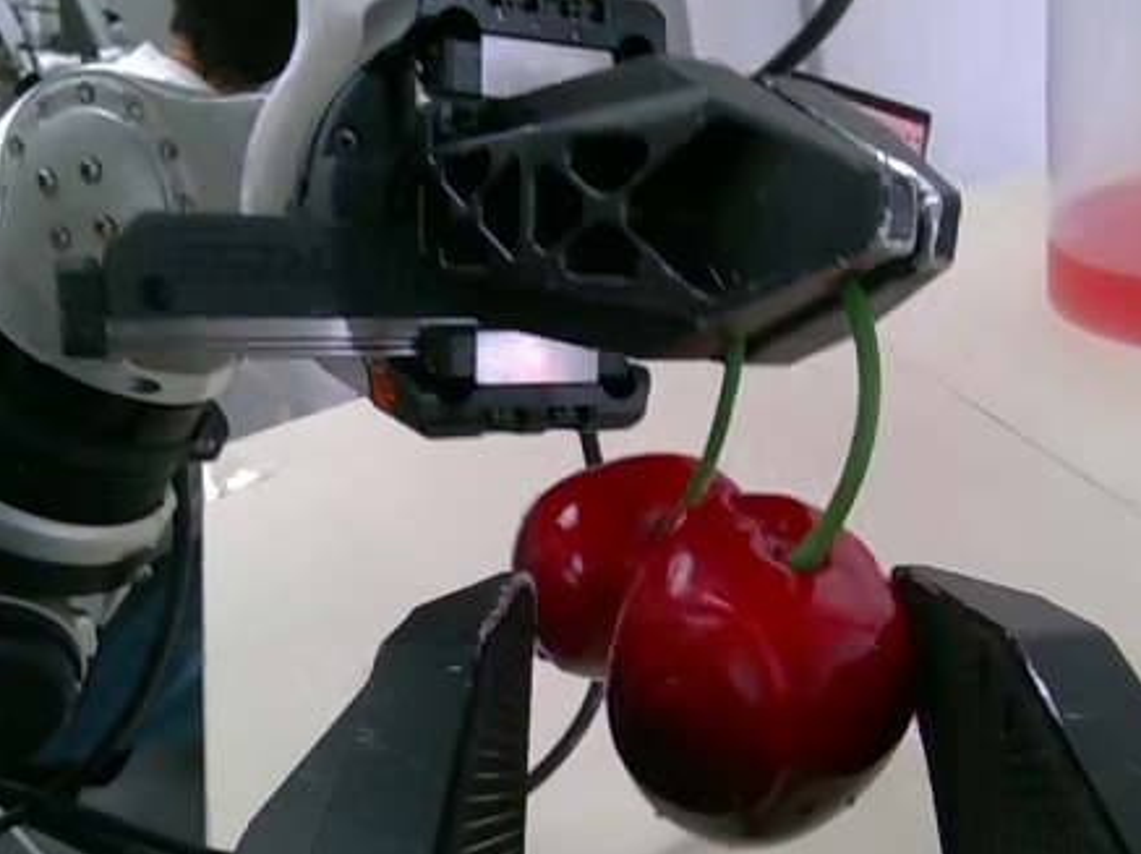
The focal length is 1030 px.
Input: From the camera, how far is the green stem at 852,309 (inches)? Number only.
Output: 3.4
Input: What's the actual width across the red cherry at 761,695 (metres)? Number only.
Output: 0.026
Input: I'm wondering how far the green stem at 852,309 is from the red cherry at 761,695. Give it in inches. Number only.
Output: 1.3
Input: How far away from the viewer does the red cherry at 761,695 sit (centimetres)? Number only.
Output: 8.2
